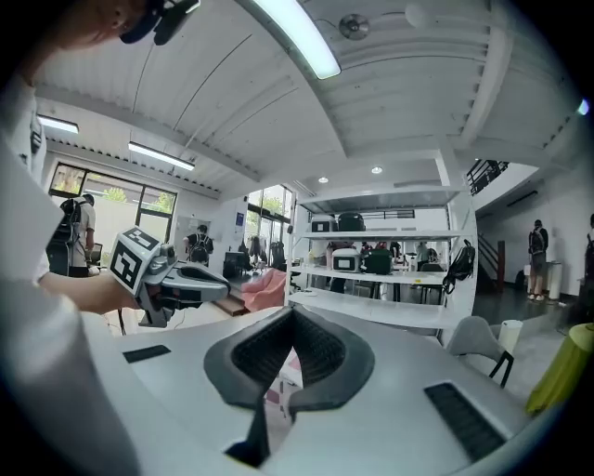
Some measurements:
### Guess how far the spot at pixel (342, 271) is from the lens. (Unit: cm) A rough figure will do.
about 145 cm

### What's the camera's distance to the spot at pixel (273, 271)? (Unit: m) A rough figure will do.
about 2.70 m

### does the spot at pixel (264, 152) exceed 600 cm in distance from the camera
no

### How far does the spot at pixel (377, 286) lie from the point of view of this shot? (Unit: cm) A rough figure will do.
about 218 cm

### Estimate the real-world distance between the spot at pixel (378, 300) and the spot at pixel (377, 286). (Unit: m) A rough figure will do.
about 0.70 m

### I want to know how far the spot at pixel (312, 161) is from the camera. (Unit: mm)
about 2396 mm

